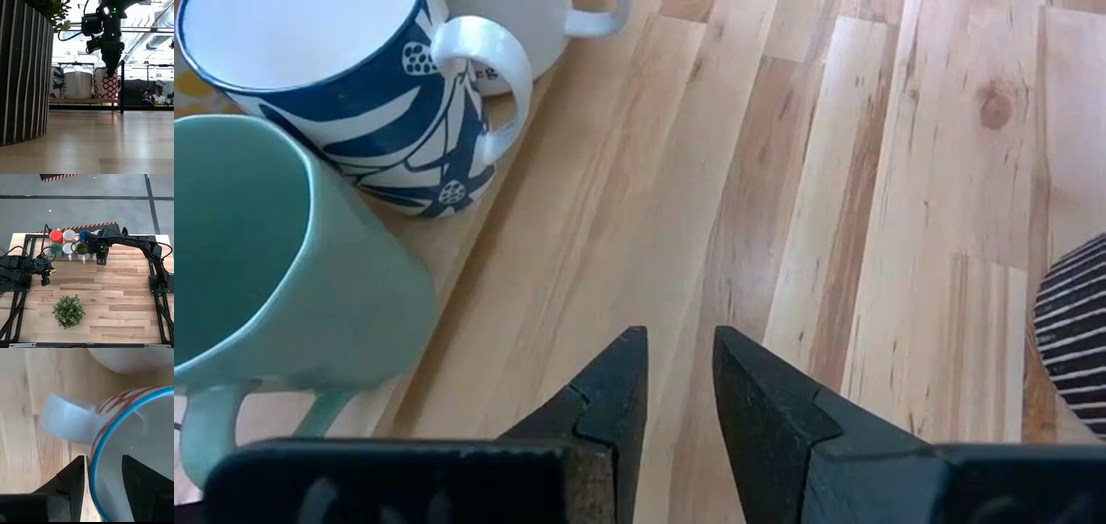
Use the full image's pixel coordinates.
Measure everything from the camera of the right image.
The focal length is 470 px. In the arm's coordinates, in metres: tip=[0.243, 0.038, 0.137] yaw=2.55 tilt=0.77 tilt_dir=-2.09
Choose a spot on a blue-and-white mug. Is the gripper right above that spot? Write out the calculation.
Blue-and-white mug: at (365, 103)
Where the gripper would land: (684, 418)
Offset right in the picture ~ -0.104 m
Offset up in the picture ~ 0.088 m
Picture right, in the arm's axes = (cos(yaw), sin(yaw)) = (cos(2.55), sin(2.55)) = (-0.830, 0.558)
Picture up, in the arm's axes = (-sin(yaw), cos(yaw)) = (-0.558, -0.830)
Move = offset right * picture right + offset up * picture up = -0.104 * (-0.830, 0.558) + 0.088 * (-0.558, -0.830) = (0.037, -0.131) m
Goal = tip + move = (0.243, 0.038) + (0.037, -0.131) = (0.280, -0.093) m
Distance to move = sqrt(0.037**2 + (-0.131)**2) = 0.136 m
Lined up (within 0.02 m)? 0.136 >= 0.02, so no
